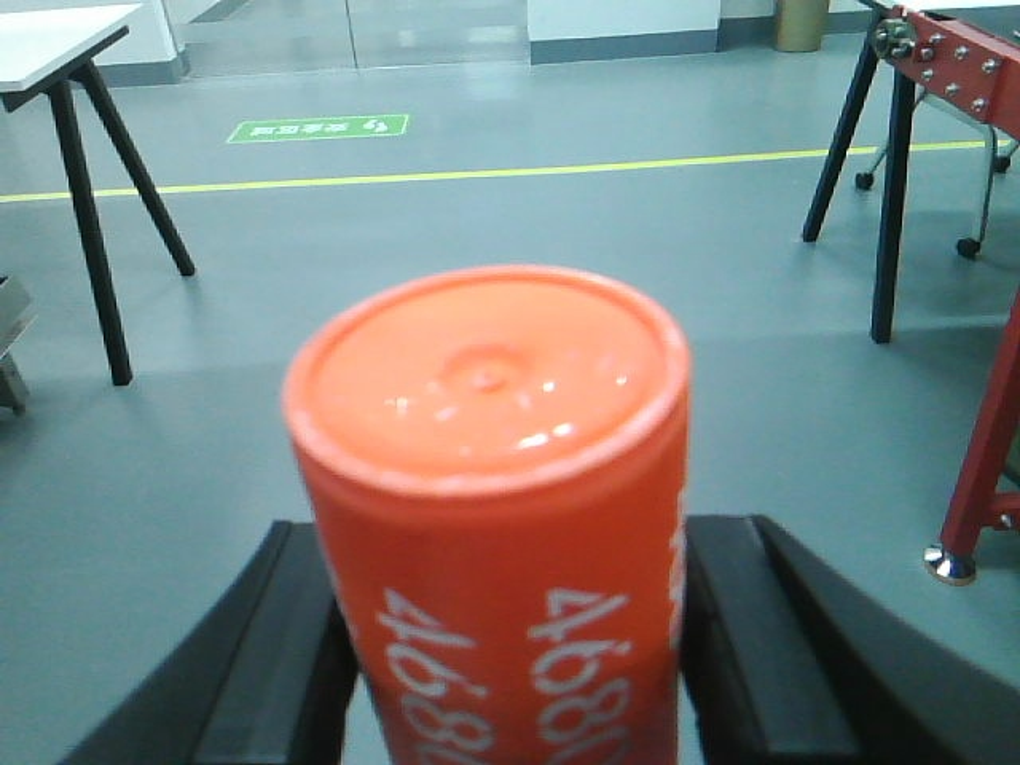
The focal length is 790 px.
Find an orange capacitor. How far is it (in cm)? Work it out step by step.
Pixel: (486, 418)
Edges: (316, 515), (681, 515)
Span in pixels = 681 - 316 = 365 px
True span ≈ 3.8 cm
Distance = focal length * true span / span in pixels = 790 * 3.8 / 365 = 8.2 cm
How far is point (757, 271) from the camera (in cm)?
220.4
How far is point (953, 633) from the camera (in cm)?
122.2
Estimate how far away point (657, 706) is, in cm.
9.3
